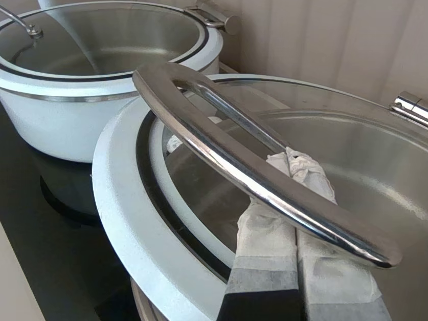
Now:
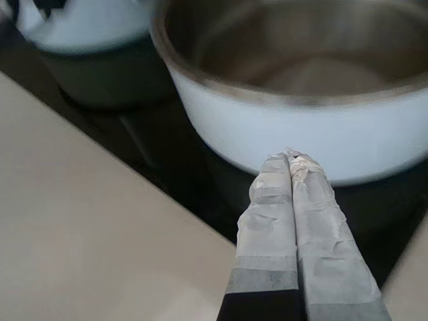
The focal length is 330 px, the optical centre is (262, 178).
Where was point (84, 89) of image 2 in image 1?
[55, 219]
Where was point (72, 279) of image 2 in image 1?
out of view
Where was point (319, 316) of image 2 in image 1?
on the gripper
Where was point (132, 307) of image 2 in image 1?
out of view
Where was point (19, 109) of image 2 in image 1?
out of view
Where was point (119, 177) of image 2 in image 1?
out of view
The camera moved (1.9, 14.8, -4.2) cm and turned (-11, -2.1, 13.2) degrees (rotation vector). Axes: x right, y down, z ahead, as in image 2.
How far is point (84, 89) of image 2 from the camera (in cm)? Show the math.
Match in image 1: (55, 219)
Lens distortion: small
Corrected for the turn = (55, 219) rotated by (11, 2.1, -13.2) degrees = (82, 199)
Disparity in y = 199 - 89 = 110 px
Pixels from centre = 199 - 178 = 21 px
Depth = (focal length × move down - pixels from centre × move ahead) / disparity = (330 × 14.8 - 21 × (-4.2)) / 110 = (4884 - (-88.2)) / 110 = 4972.2 / 110 = 45.2 cm
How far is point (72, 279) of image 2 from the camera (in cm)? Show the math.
Match in image 1: out of view, so can't triangulate
Estimated depth ≈ 28.7 cm
